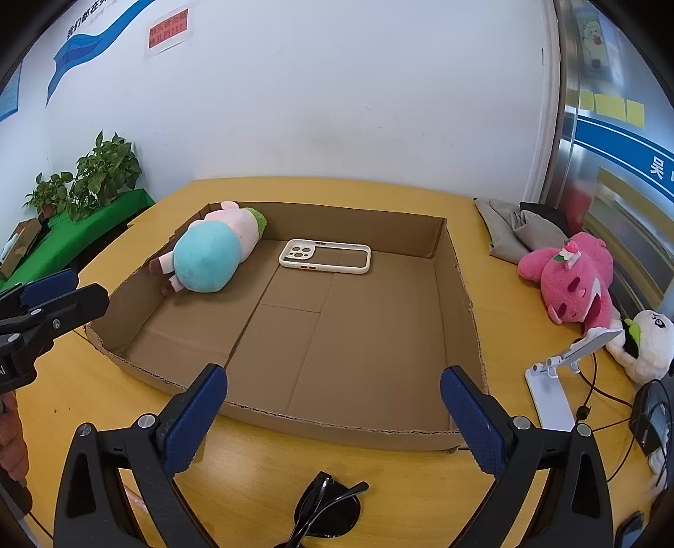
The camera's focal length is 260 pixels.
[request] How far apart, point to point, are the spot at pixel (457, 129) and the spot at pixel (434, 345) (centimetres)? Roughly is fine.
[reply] About 70 cm
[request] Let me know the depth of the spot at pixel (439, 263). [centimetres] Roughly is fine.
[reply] About 39 cm
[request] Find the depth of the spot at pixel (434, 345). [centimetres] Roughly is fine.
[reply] About 30 cm
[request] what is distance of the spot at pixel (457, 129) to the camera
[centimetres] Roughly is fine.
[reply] About 62 cm
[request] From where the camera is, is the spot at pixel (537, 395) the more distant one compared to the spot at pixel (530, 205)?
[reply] Nope
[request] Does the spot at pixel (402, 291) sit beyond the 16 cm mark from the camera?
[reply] Yep
